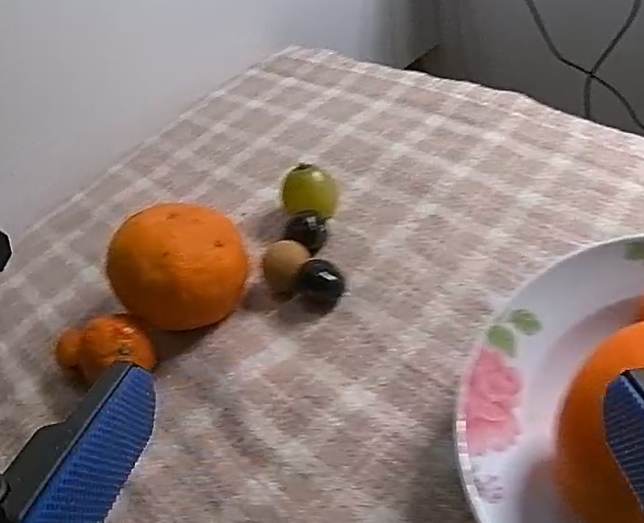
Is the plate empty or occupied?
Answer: Occupied, with orange fruit on it.
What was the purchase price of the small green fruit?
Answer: The price of the green fruit cannot be determined from the photograph.
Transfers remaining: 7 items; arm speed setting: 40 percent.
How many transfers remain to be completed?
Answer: 7 items.
How far does the surface at [214, 441] lie from the point of view of this shot in millimeters? Answer in a sentence.
Answer: It's about 242 millimetres away.
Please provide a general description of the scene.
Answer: A table covered with a checked beige and white cloth holds a large orange fruit, a smaller orange fruit with a bump on one side, and a cluster of small round green, tan and dark fruits. At the right edge is a white plate with a pink floral design and orange fruit on it. Blue-padded gripper fingers appear at the lower corners, and a dark cable is visible in the background.
